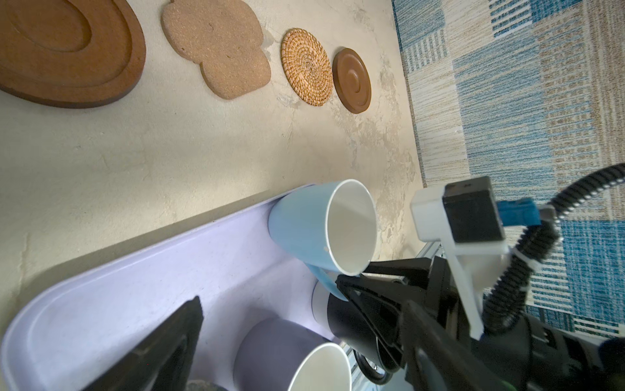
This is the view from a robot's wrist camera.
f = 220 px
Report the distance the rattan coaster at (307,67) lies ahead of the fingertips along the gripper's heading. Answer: 0.312 metres
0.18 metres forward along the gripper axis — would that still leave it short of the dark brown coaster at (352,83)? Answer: yep
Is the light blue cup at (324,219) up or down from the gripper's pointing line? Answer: down
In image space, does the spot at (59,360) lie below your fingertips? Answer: yep
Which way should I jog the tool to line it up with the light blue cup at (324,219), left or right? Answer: right
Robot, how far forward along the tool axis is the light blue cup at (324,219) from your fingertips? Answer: 0.099 metres
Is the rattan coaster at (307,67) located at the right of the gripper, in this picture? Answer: yep
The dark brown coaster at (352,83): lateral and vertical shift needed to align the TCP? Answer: right by 0.103 metres, up by 0.069 metres
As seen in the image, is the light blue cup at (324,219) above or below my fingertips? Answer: above
